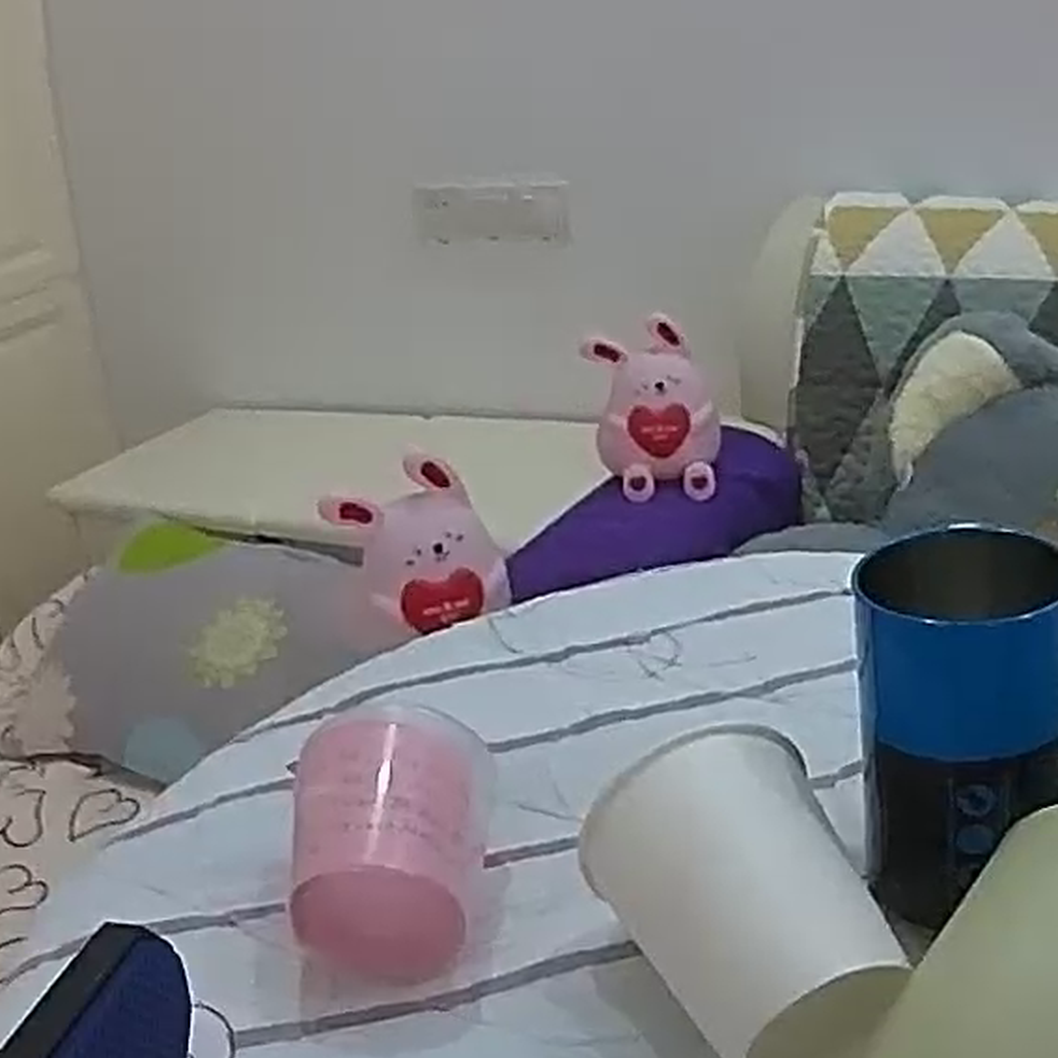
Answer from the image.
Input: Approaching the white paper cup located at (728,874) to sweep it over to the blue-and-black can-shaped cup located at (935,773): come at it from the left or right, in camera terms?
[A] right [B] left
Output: [B] left
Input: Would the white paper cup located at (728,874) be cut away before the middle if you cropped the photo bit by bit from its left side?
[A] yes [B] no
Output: [B] no
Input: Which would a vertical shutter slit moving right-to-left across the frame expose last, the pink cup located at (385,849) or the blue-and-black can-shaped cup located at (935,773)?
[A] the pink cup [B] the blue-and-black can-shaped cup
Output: [A] the pink cup
